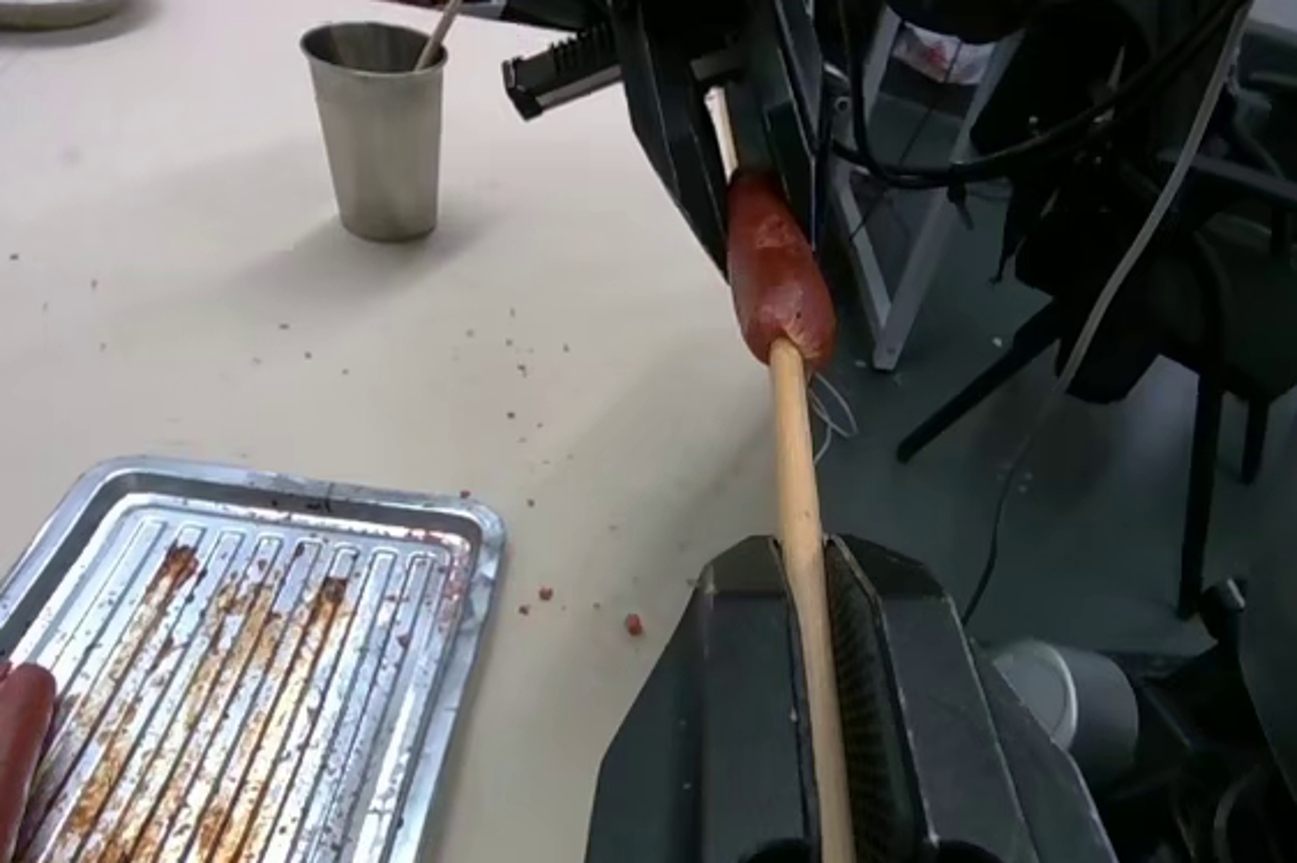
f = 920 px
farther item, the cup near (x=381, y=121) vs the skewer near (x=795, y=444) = The cup
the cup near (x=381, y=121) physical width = 5.2 centimeters
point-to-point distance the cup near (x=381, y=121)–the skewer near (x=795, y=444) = 36.8 centimeters
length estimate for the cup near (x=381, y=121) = 9.9 centimeters
